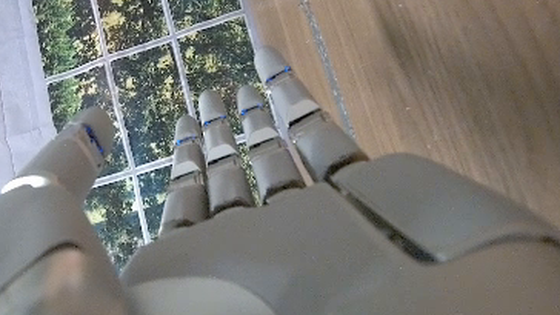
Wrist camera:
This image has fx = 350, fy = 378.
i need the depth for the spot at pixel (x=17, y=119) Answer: 52.9cm
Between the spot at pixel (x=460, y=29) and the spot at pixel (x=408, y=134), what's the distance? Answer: 7.0cm
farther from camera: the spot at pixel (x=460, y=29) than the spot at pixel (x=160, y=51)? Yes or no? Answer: no
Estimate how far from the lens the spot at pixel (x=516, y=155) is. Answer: 14.9cm
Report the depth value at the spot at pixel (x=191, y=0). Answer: 56.9cm
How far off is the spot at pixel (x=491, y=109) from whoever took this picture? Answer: 15.3cm
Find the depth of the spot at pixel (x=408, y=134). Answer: 21.4cm
